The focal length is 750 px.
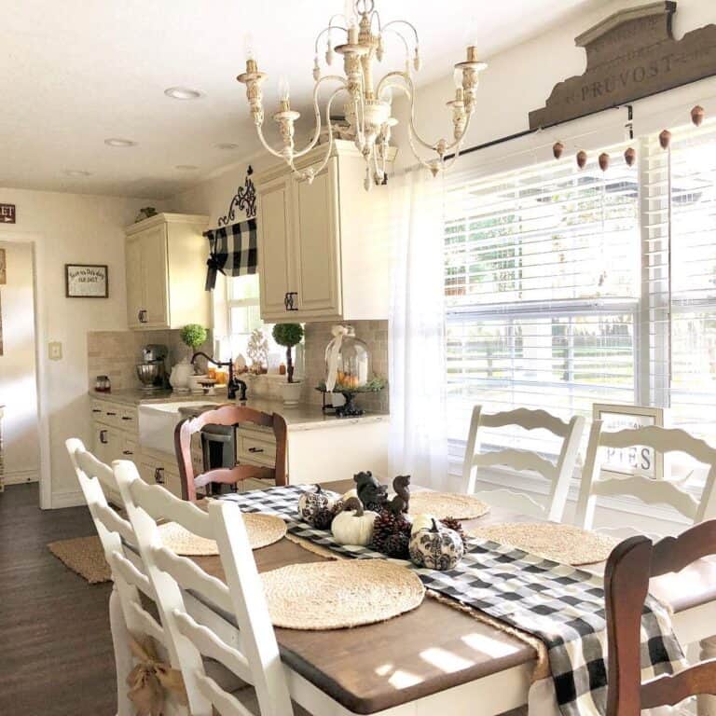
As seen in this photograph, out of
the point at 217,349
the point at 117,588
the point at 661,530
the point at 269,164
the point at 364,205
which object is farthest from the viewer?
the point at 217,349

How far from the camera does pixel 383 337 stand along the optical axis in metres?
3.95

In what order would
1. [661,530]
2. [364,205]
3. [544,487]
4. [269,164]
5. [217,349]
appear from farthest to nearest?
1. [217,349]
2. [269,164]
3. [364,205]
4. [544,487]
5. [661,530]

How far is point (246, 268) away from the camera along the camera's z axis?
5125 mm

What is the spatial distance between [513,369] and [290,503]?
136 cm

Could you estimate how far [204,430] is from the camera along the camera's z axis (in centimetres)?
426

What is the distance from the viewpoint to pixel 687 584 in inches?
59.4

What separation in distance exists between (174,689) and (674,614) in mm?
1088

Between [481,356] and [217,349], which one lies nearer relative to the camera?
[481,356]

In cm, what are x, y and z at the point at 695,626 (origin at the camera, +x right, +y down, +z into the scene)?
(67, 53, 150)

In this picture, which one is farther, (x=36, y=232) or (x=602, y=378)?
(x=36, y=232)

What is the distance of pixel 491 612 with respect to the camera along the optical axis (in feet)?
4.52

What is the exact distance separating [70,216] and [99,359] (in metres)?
1.17

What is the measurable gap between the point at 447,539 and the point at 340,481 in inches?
39.8

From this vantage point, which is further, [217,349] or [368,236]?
[217,349]

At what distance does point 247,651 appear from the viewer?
4.12 feet

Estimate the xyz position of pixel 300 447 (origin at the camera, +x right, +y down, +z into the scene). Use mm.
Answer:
(-274, 430, 3592)

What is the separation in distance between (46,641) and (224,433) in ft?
4.30

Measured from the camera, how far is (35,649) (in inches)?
127

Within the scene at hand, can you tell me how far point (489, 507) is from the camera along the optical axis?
86.4 inches

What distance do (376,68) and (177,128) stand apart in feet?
4.62

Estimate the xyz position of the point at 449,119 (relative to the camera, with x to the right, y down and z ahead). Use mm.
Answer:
(429, -1112, 3506)

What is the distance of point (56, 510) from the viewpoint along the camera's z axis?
19.3 feet
